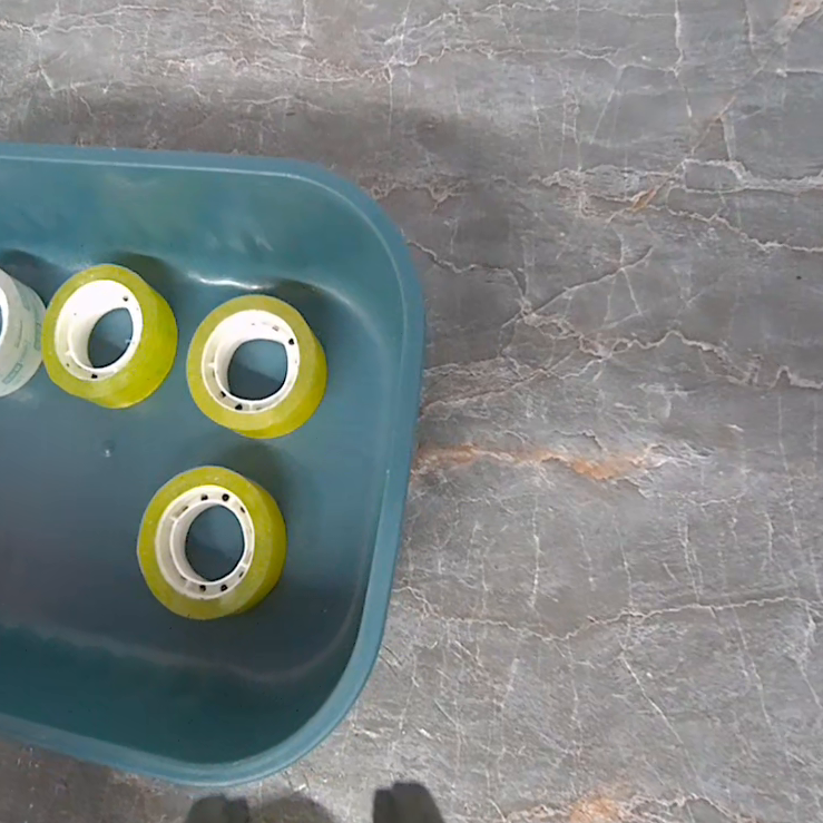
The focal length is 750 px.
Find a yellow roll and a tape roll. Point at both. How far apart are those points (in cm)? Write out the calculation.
Yellow roll: at (255, 315), depth ≈ 26.6 cm
Tape roll: at (211, 487), depth ≈ 25.8 cm
Difference in the image plane ≈ 5.8 cm
Depth difference = 26.6 - 25.8 = 0.8 cm
Straight-line distance = √(difference in the image plane² + depth difference²) = √(5.8² + 0.8²) = 5.9 cm
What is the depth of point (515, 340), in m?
0.262
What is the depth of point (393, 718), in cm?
25.0
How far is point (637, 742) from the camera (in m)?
0.232
